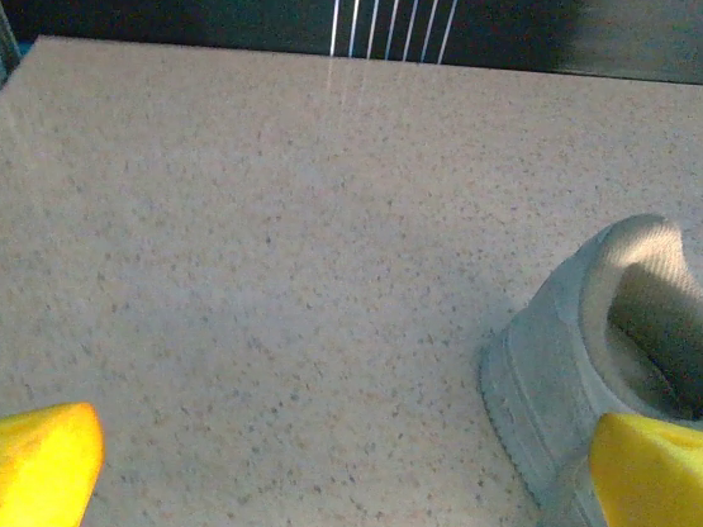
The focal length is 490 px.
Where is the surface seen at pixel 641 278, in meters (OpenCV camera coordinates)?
(0.125, 0.006, 0.214)

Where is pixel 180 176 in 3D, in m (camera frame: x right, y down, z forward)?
(-0.123, -0.063, 0.351)

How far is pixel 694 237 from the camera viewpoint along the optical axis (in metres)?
0.38

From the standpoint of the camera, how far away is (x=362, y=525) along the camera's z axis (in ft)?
0.74

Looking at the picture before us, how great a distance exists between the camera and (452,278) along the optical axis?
32.4 centimetres

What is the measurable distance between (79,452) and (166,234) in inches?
9.63

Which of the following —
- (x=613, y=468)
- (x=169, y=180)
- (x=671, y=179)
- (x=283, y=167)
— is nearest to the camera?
(x=613, y=468)

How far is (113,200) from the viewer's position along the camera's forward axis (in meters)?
0.33

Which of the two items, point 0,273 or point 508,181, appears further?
point 508,181

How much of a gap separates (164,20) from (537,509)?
0.48 meters

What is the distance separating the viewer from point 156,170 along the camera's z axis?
0.35m

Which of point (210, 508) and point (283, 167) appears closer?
point (210, 508)

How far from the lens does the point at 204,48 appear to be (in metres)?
0.47

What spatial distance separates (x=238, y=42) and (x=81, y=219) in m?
0.25

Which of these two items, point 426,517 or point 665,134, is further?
point 665,134

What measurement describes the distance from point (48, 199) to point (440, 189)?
10.88 inches

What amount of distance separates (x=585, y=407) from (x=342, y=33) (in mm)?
408

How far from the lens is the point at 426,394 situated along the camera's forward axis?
269 mm

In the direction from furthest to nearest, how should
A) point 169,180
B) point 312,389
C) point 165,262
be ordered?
point 169,180 → point 165,262 → point 312,389

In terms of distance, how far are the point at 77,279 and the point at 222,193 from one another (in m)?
0.11

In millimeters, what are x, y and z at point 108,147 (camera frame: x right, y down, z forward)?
(-182, -87, 361)

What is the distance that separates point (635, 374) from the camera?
0.779ft

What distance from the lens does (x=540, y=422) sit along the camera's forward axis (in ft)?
0.73
